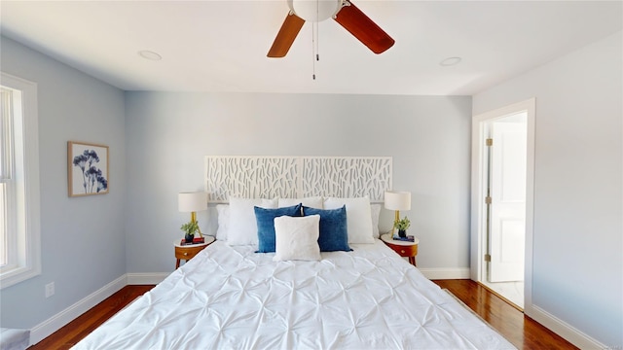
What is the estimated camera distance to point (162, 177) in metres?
2.97

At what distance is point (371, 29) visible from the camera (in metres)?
1.27

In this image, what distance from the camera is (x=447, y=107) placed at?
3.06 metres

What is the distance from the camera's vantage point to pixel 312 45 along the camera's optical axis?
181 cm

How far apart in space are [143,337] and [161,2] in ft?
5.72

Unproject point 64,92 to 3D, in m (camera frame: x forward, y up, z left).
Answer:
(2.19, 0.75, 2.25)

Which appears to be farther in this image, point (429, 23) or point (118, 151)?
point (118, 151)

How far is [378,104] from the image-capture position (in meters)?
3.04

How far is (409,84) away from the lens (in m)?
2.64

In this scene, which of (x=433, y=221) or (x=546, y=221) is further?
(x=433, y=221)

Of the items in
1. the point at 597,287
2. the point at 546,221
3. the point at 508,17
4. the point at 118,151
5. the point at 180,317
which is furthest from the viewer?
the point at 118,151

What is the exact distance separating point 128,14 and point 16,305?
90.1 inches

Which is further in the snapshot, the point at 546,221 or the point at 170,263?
the point at 170,263

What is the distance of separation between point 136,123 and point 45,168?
109 centimetres

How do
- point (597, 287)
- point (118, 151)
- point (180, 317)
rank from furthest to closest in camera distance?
1. point (118, 151)
2. point (597, 287)
3. point (180, 317)

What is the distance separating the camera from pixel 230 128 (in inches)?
117

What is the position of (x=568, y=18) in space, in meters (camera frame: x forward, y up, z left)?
(1.51, 0.99, -1.62)

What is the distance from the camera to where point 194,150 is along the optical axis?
117 inches

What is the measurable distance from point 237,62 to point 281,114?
3.11ft

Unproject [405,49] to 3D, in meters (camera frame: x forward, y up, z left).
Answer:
(1.87, 0.99, -0.73)

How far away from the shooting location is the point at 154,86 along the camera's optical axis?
9.05ft

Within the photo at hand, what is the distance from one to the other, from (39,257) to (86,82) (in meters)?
1.68

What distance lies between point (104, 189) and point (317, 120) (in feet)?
8.29
